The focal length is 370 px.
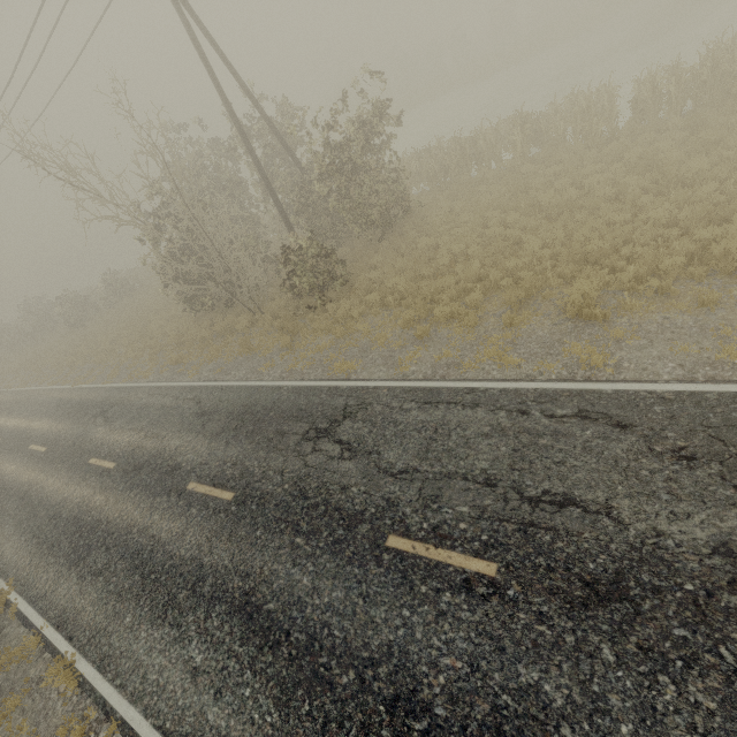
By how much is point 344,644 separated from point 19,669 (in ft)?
25.5

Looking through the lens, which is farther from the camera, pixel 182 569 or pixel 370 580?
pixel 182 569

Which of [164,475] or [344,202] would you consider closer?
[164,475]

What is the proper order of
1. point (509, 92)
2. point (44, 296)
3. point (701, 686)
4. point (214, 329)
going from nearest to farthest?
point (701, 686), point (214, 329), point (509, 92), point (44, 296)

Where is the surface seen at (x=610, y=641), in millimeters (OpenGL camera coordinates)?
(2747, -3099, -4176)

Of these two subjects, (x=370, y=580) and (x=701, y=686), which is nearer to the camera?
(x=701, y=686)

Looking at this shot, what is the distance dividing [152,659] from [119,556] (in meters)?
3.04

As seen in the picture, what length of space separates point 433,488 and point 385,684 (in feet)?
9.09

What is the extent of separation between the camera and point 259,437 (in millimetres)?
9617

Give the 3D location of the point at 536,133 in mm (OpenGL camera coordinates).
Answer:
(7978, 11214, -17547)

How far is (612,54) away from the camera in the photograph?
24.5 m

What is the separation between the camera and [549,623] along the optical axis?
4512mm

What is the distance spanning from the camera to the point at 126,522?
935 cm

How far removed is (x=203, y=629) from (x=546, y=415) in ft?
23.4

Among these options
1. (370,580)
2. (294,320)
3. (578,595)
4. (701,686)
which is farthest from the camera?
(294,320)

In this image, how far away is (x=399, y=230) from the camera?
16.5m

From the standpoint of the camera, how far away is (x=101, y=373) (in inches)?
776

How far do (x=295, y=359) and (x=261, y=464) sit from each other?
4.30 m

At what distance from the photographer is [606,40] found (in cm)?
2805

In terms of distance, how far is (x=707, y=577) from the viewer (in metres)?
4.23

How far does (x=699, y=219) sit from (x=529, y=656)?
10.3 metres
